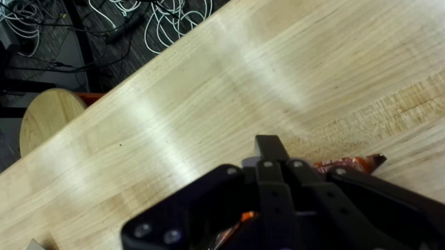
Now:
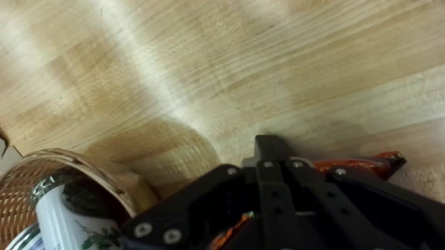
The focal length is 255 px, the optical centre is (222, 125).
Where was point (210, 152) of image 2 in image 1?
out of view
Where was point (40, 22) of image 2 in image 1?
[107, 167]
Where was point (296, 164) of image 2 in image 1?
on the gripper
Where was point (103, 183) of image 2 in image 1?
out of view
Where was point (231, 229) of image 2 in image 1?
on the gripper
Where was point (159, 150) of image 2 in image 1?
out of view
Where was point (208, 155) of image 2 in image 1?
out of view
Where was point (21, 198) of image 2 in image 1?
out of view
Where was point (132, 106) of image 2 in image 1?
hidden
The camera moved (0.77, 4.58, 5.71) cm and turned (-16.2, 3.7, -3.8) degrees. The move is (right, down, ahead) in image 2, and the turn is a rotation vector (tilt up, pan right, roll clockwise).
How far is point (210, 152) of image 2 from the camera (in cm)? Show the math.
In image 1: out of view, so can't triangulate
Depth: about 19.2 cm
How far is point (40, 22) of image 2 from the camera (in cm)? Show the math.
In image 1: (107, 167)
Lens distortion: small
With the camera's turn undone = (107, 167) rotated by (16.2, -3.7, 3.8) degrees = (87, 86)
Shift in y = 86 - 22 = 64 px
Pixels from centre = 86 - 125 = -39 px
Depth = (focal length * move down - pixels from centre * move ahead) / shift = (255 * 4.58 - (-39) * 5.71) / 64 = (1167.9 - (-222.69)) / 64 = 1390.59 / 64 = 21.7 cm
